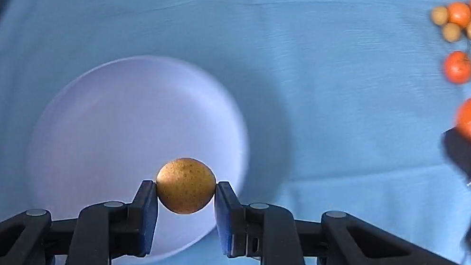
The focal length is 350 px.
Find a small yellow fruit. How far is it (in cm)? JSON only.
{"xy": [185, 184], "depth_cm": 13.0}
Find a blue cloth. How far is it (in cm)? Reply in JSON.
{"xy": [309, 21], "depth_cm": 38.9}
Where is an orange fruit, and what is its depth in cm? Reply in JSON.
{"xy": [459, 13], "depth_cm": 35.2}
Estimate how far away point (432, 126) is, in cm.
31.5
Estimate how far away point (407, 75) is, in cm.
34.6
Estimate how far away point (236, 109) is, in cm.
34.8
